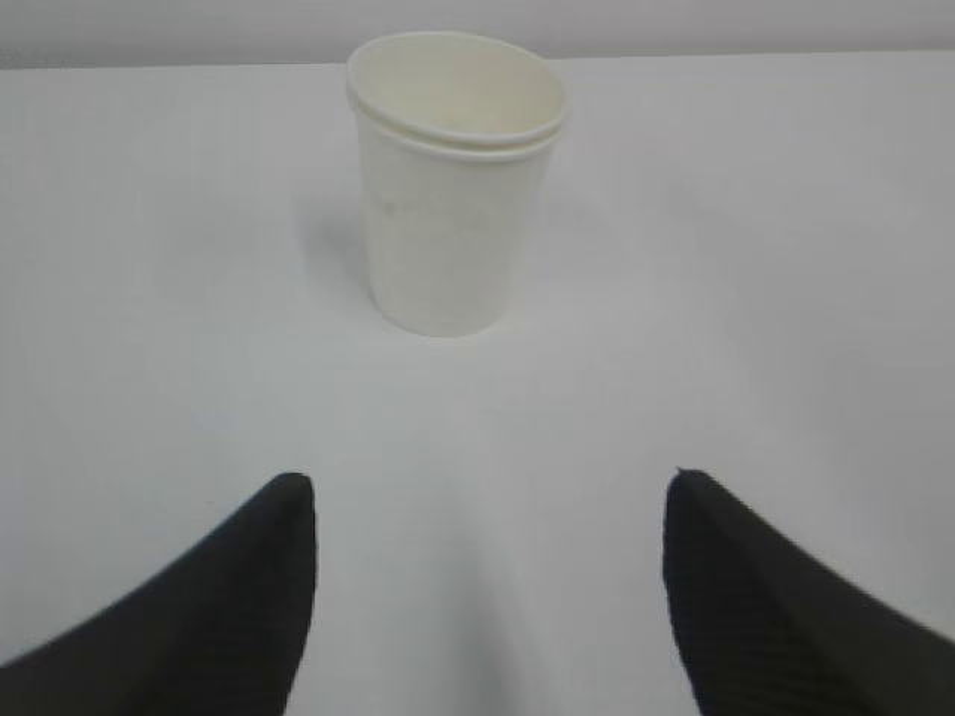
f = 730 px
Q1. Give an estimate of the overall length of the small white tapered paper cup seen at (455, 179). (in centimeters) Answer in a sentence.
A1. The real-world length of the small white tapered paper cup seen at (455, 179) comes to approximately 10.4 cm.

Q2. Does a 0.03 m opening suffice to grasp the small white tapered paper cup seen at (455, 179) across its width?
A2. no

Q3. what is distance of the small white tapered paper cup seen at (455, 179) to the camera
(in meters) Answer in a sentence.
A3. Measured from the camera, the small white tapered paper cup seen at (455, 179) is 0.217 m away.

